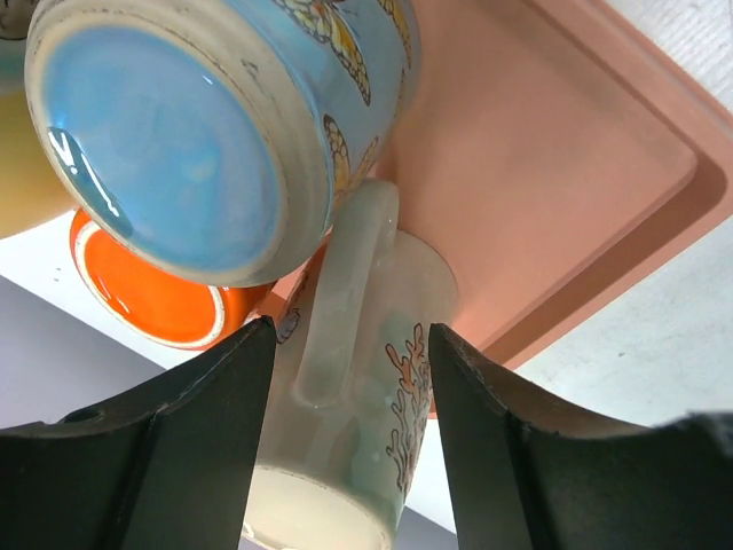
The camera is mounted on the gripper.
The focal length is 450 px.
Relative to the camera, is point column 253, row 377 farther off than the pink tray seen at column 572, row 172? Format: JSON
=> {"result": false}
I'm trying to tell which is farther from the camera, the orange mug seen at column 149, row 298 or the blue mug seen at column 195, row 126. Format: JSON
=> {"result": "orange mug"}
Is point column 54, row 344 in excess of 56 cm from the lens? Format: JSON
=> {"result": false}
Point column 412, row 151 is it farther from camera than point column 79, row 324? Format: JSON
=> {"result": false}
